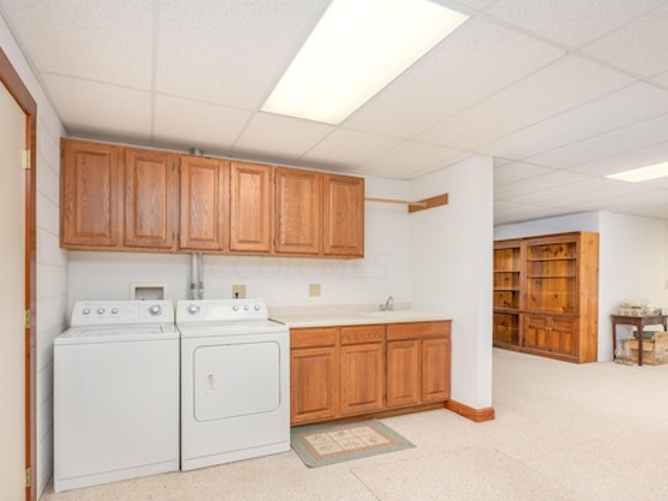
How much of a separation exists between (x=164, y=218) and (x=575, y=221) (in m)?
6.26

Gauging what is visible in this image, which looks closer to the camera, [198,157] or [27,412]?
[27,412]

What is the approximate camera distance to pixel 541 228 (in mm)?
6684

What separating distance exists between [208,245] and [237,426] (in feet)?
4.46

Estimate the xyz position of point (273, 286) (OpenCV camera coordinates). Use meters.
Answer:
(-0.59, 0.35, 3.37)

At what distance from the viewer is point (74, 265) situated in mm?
2620

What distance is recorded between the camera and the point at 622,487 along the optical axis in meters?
2.30

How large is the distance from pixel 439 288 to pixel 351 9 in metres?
2.73

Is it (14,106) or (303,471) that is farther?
(303,471)

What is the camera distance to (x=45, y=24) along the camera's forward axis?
1.51 metres

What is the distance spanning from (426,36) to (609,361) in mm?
6198

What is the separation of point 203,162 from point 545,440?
344cm

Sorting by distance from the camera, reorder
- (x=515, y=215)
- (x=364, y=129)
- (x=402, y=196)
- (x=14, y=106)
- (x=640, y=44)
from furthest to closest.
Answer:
(x=515, y=215)
(x=402, y=196)
(x=364, y=129)
(x=640, y=44)
(x=14, y=106)

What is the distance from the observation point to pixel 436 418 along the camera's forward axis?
3.29m

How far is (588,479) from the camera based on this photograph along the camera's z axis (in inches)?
93.8

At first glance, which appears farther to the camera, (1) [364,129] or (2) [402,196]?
(2) [402,196]

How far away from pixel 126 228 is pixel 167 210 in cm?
32

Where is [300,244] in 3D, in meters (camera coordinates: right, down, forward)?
(-0.31, -0.05, 3.18)

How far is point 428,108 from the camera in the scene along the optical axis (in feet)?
8.03

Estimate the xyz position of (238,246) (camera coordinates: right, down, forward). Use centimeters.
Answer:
(-80, -2, 291)

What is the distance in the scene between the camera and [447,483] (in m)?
2.24

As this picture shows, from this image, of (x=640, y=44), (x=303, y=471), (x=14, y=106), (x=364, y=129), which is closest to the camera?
(x=14, y=106)

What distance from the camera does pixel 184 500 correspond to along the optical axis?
1927 millimetres
